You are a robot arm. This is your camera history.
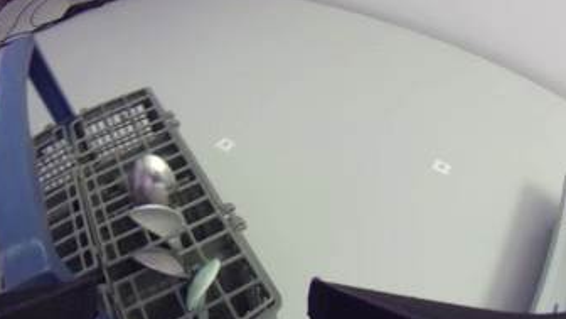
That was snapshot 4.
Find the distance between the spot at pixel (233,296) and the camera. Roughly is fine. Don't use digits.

one hundred sixty-seven millimetres

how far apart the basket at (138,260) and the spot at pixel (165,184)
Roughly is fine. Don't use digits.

fifty millimetres

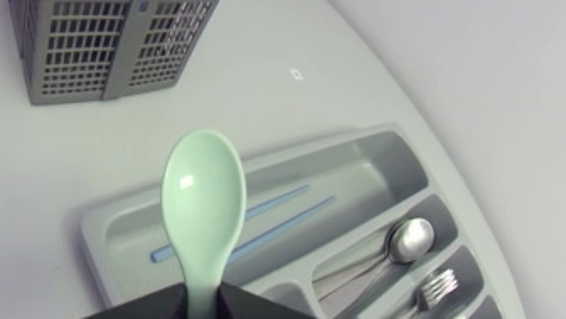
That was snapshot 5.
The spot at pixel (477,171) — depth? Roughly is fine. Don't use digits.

six hundred five millimetres

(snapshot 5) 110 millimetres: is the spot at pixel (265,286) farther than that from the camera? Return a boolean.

true

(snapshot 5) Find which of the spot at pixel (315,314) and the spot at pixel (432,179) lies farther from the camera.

the spot at pixel (432,179)

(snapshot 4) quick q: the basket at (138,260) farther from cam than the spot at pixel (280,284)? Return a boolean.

false

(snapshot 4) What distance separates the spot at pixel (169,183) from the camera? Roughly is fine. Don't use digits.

two hundred fifteen millimetres

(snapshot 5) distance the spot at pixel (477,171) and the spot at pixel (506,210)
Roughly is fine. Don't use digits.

eighty-four millimetres

